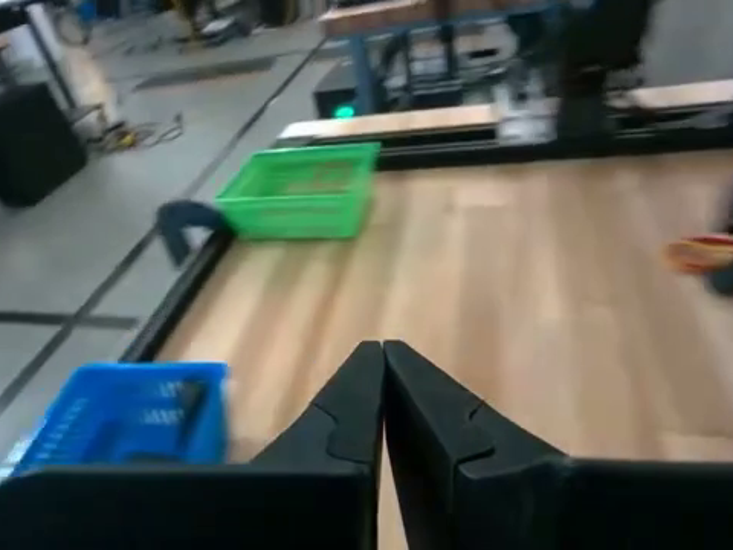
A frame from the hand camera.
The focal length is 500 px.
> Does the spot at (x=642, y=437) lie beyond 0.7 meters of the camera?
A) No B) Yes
A)
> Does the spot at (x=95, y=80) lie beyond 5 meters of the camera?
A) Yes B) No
B)
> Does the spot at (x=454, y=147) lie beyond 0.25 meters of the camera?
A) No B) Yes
B)
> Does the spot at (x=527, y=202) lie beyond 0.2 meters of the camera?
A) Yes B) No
A)
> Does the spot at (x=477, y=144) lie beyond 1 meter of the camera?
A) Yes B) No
B)
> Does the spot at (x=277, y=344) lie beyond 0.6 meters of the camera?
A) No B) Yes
A)
